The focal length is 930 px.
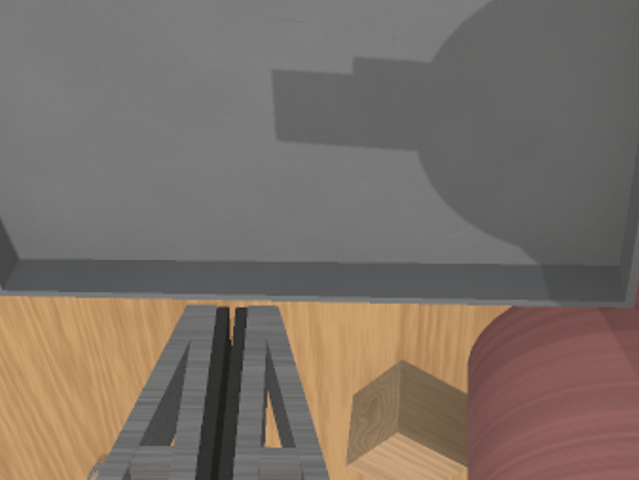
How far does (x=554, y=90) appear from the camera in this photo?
0.206 meters

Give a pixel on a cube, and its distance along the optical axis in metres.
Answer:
(408,431), 0.273 metres

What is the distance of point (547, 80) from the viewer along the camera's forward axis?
0.672 ft

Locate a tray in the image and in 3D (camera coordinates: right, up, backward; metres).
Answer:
(294, 80), at (-0.006, 0.037, -0.213)

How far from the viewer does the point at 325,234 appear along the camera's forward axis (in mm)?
248

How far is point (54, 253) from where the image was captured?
0.876 feet

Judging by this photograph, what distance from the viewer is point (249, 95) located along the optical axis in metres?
0.217

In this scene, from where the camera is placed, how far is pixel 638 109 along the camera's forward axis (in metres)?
0.207

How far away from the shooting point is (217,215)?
24.8 centimetres
